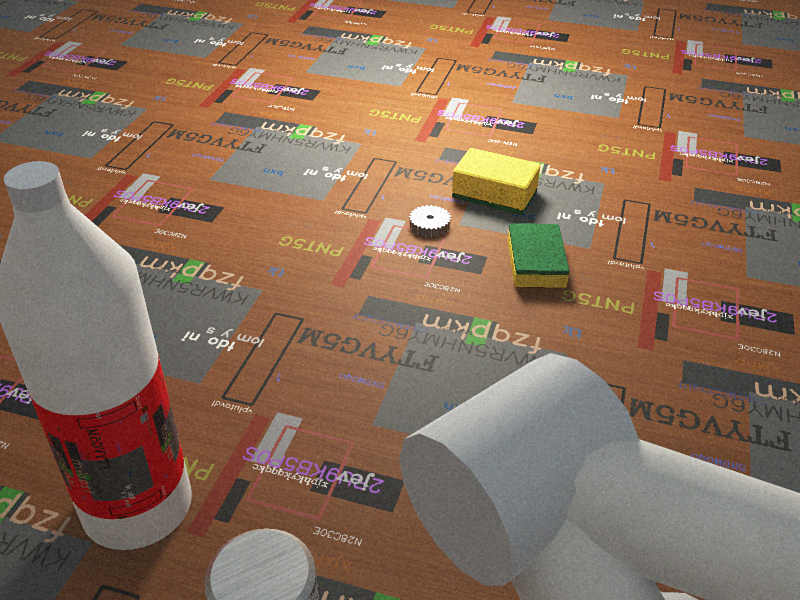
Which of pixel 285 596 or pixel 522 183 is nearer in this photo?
pixel 285 596

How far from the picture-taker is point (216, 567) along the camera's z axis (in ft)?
1.643

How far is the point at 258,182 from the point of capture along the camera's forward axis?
105.1 centimetres

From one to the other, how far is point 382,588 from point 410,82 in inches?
33.19

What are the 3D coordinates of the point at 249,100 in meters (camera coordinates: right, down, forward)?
(-0.219, -0.290, 1.218)

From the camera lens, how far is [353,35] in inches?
55.08

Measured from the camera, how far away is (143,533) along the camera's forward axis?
0.641 meters

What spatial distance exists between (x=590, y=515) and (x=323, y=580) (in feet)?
0.994

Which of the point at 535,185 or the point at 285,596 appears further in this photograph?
the point at 535,185

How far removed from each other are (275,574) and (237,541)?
34mm

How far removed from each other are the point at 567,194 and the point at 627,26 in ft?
1.830

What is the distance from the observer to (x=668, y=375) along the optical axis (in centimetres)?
79.8

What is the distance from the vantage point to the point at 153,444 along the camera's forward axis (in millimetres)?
599

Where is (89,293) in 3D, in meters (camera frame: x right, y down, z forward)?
(-0.187, -0.004, 0.503)

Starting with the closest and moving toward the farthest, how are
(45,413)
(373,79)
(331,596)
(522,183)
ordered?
(45,413) → (331,596) → (522,183) → (373,79)

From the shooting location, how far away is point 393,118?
118.1 centimetres

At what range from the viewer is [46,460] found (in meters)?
0.714
